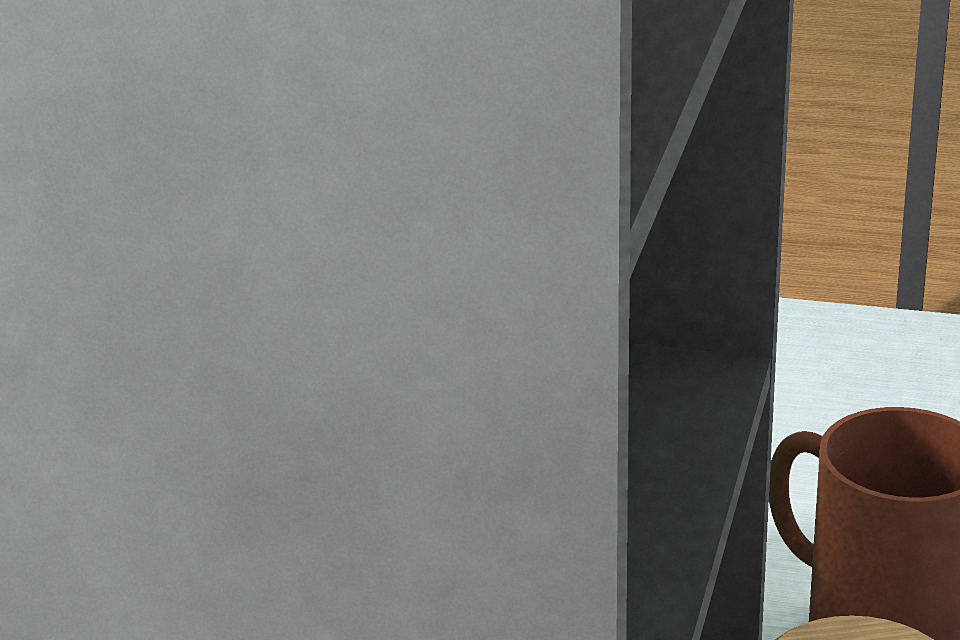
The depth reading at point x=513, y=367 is 0.47 meters.
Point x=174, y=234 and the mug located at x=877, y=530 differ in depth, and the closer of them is point x=174, y=234.
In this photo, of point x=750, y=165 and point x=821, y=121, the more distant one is point x=821, y=121.
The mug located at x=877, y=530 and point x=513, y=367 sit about 0.47 meters from each other.
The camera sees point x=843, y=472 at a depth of 0.96 meters.
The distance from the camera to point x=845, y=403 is 1.16 meters.
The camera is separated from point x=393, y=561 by 0.51 meters.
